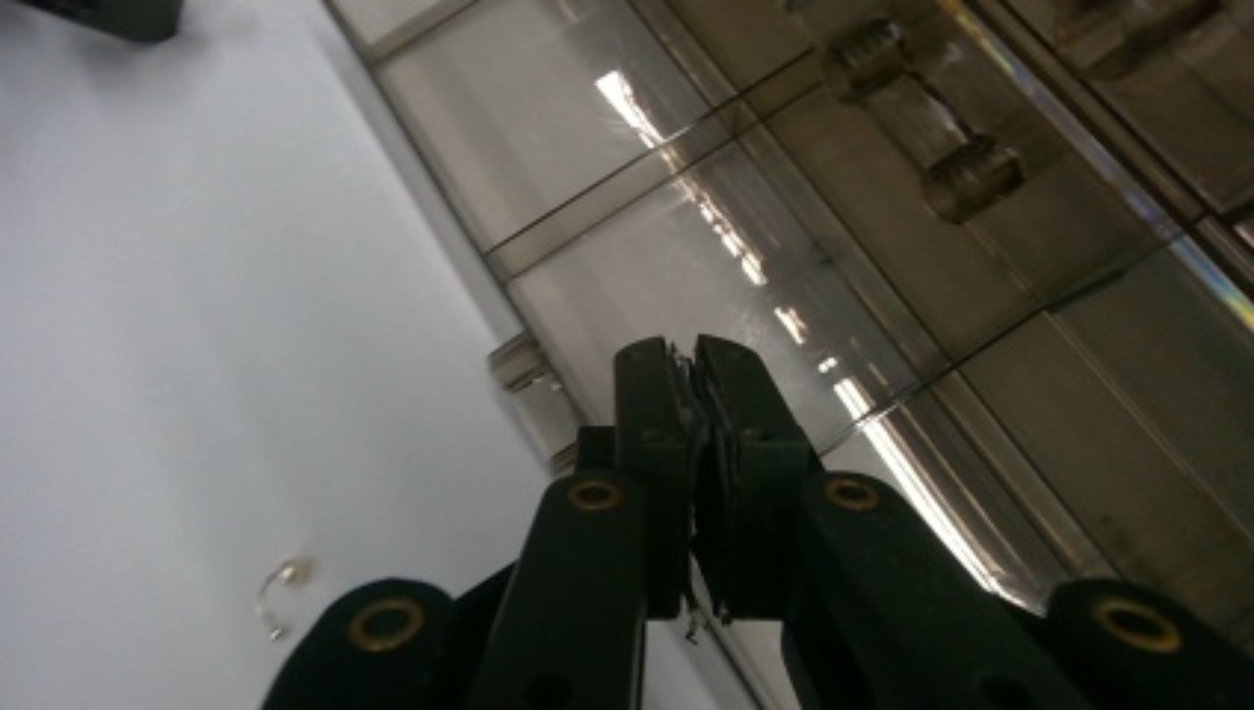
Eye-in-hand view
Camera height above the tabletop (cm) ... 14
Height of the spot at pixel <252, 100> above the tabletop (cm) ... 0
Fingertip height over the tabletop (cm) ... 3
